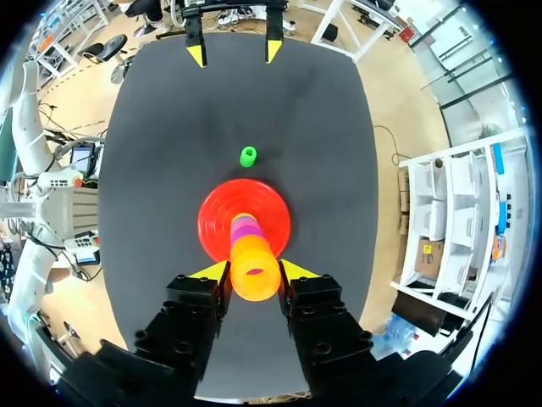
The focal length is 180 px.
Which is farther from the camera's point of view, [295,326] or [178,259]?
[178,259]

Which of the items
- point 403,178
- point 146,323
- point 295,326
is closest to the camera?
point 295,326

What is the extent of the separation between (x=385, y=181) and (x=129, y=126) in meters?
1.631

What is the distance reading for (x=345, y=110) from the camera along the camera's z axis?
37.0cm

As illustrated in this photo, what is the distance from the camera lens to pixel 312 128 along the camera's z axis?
356 millimetres

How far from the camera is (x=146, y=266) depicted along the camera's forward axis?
30.5 cm

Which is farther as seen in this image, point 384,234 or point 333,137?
point 384,234

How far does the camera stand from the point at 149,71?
314 millimetres

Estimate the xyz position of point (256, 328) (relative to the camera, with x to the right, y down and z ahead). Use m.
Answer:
(-0.010, 0.295, 0.327)

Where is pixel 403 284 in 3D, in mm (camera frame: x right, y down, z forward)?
(1288, 779, 1086)

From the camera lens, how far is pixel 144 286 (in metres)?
0.302

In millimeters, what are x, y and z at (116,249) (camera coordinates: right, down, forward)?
(-328, 117, 296)

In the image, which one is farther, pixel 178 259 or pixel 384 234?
pixel 384 234

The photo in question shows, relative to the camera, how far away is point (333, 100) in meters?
0.367

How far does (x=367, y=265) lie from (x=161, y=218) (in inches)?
18.92

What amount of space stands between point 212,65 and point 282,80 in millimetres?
174

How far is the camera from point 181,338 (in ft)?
0.154

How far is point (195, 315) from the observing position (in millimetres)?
63

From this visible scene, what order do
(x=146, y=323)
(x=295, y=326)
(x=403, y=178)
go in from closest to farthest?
1. (x=295, y=326)
2. (x=146, y=323)
3. (x=403, y=178)

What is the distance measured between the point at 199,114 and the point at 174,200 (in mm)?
183

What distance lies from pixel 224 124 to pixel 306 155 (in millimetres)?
179

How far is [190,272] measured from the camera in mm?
316

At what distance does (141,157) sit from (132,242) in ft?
0.597
